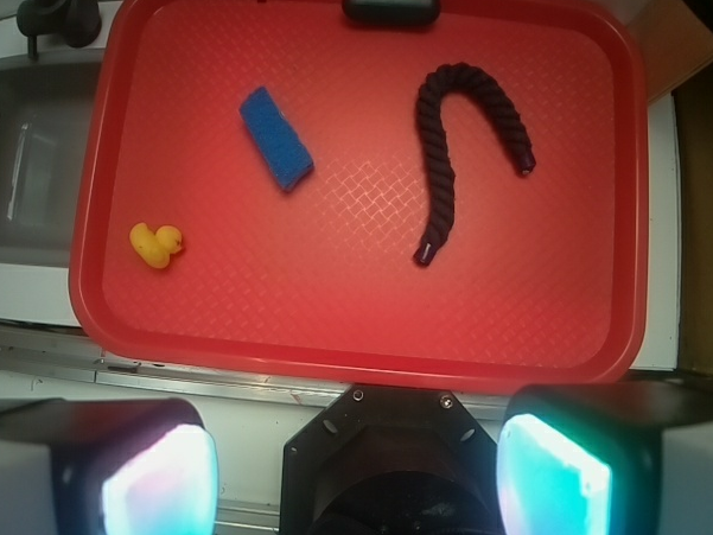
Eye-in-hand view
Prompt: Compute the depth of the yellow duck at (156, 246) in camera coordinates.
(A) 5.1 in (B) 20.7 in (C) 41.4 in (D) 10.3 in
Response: (D)

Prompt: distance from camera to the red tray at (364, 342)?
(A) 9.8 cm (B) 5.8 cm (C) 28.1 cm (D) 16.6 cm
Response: (C)

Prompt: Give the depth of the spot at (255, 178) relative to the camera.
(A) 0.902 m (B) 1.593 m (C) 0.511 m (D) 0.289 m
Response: (D)

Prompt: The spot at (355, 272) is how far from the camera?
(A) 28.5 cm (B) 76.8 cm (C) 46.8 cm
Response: (A)

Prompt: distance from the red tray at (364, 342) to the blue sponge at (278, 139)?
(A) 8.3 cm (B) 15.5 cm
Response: (B)

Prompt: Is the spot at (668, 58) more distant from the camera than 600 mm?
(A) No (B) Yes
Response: (A)

